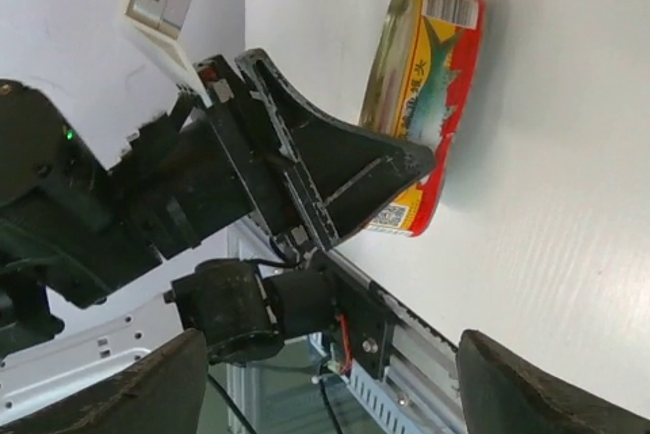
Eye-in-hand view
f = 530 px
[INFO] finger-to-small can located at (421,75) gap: 7.3 inches
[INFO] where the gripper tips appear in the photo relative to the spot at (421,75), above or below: below
